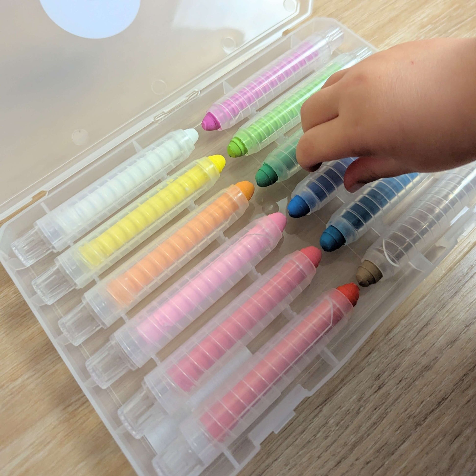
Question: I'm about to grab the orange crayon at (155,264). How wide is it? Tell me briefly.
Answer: Best guess: 0.7 inches.

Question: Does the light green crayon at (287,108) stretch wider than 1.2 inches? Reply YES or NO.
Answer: NO

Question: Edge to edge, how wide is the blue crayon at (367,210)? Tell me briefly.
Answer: It measures about 0.6 inches.

